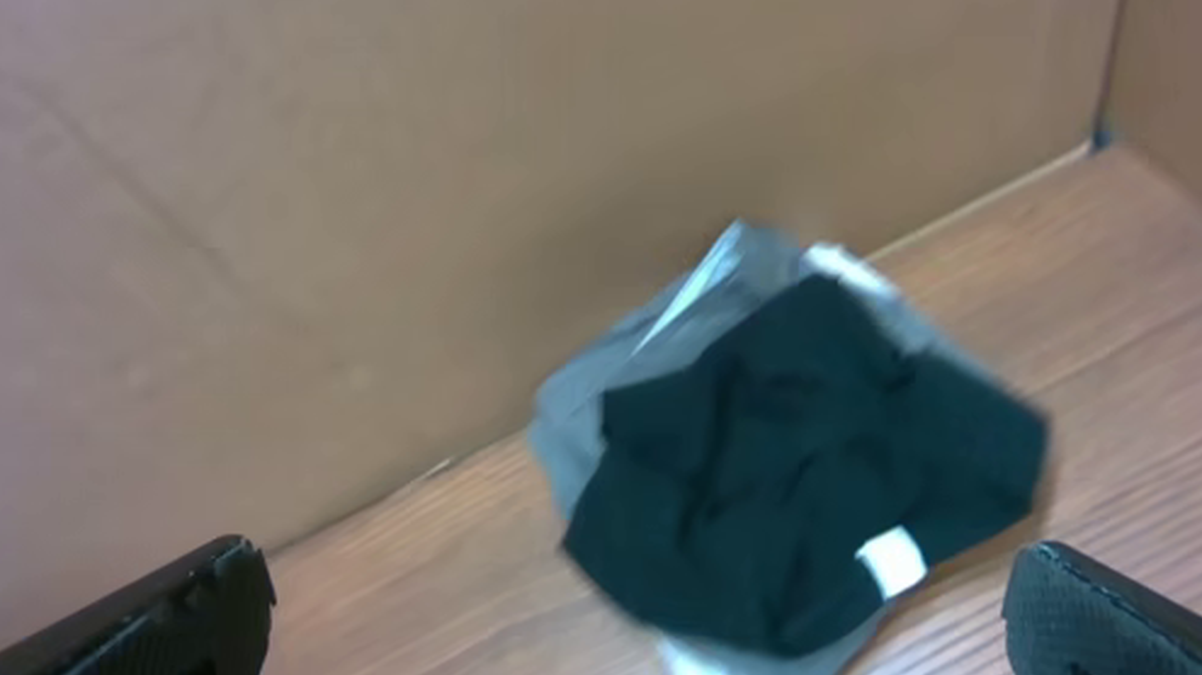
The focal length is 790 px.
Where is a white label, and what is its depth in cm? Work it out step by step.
Position in the image: (889, 554)
Edge pixels: (877, 538), (909, 587)
Span in the image = √((909 − 877)² + (587 − 538)²) = 59 px
Physical span ≈ 3.4 cm
Distance = focal length × physical span ÷ span in the image = 790 × 3.4 ÷ 59 = 45.5 cm
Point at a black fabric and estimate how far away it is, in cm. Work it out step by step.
Position in the image: (819, 440)
Edge pixels: (606, 592), (951, 364)
Span in the image = √((951 − 606)² + (592 − 364)²) = 414 px
Physical span ≈ 26.7 cm
Distance = focal length × physical span ÷ span in the image = 790 × 26.7 ÷ 414 = 50.9 cm
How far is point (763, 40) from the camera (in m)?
0.521
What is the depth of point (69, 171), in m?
0.414
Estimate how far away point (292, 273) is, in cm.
51.2
